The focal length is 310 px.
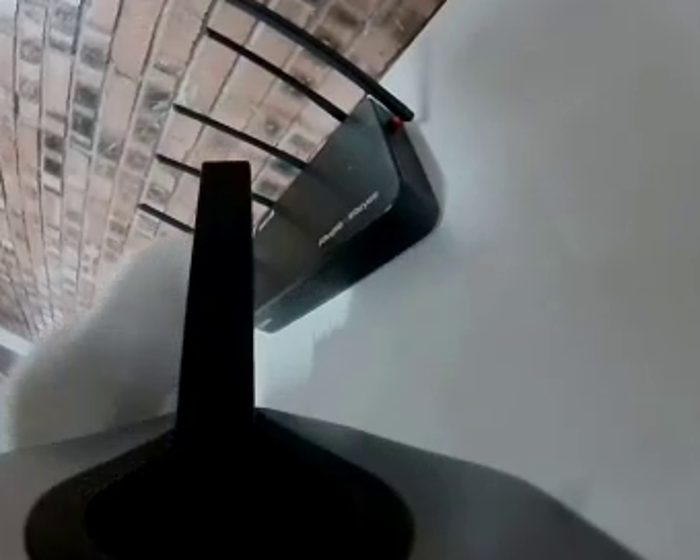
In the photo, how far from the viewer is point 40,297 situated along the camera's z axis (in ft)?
2.727

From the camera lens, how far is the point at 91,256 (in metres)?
0.655

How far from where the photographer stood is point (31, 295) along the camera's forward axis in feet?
2.677

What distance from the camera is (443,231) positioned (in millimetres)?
235

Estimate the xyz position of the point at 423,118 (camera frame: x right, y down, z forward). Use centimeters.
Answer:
(7.9, -15.5, 29.9)

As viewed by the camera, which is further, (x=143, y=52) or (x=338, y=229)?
(x=143, y=52)

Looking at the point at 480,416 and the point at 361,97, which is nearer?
the point at 480,416

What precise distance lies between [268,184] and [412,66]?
1.004ft

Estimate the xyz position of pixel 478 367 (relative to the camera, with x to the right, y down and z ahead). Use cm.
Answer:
(7.1, 4.7, 17.6)

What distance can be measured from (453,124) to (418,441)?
0.788 feet

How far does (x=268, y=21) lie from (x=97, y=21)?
1.037ft

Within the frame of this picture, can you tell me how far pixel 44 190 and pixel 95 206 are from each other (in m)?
0.145

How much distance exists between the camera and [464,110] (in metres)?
0.257

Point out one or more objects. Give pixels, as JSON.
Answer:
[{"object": "cloth", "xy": [87, 338]}]

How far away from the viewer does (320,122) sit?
1.476 ft

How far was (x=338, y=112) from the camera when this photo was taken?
337mm

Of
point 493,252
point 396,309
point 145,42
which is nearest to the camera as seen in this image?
point 493,252

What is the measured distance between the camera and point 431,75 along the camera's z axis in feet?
1.014
